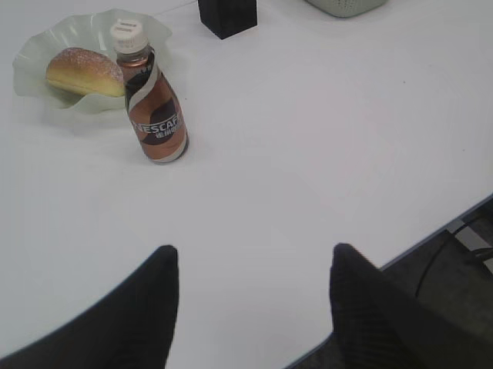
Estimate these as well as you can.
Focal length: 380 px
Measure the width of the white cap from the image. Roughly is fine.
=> Approx. 3 centimetres
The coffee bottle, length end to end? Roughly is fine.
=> Approx. 17 centimetres
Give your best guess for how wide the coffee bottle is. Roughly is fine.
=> Approx. 5 centimetres
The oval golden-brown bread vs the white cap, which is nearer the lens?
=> The white cap
